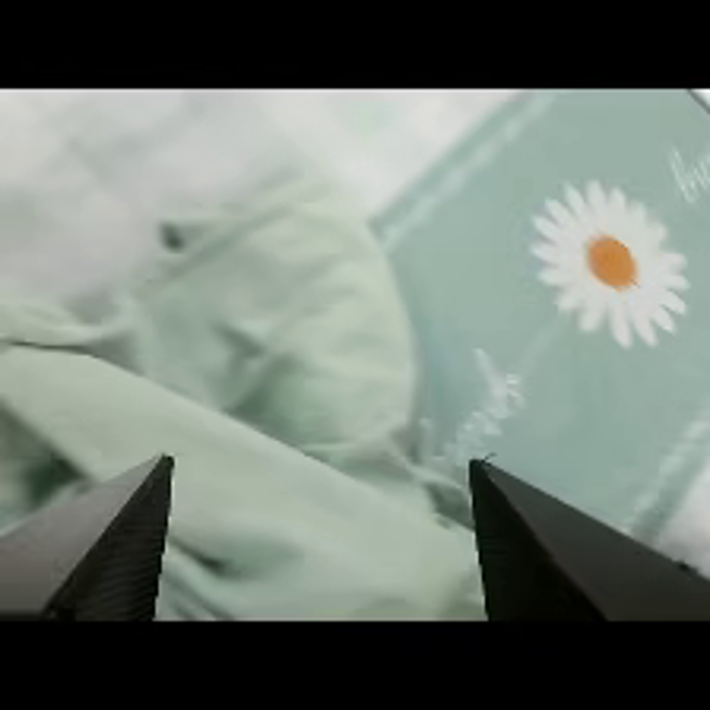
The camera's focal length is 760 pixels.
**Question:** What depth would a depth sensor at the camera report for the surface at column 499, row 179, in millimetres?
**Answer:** 518 millimetres

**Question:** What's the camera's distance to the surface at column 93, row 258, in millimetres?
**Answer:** 434 millimetres

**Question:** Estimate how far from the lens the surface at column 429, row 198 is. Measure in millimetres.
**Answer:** 500 millimetres

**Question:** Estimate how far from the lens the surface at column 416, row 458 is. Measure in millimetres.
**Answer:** 447 millimetres

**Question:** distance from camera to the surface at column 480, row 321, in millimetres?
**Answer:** 484 millimetres

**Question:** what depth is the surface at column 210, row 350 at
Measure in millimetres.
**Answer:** 432 millimetres

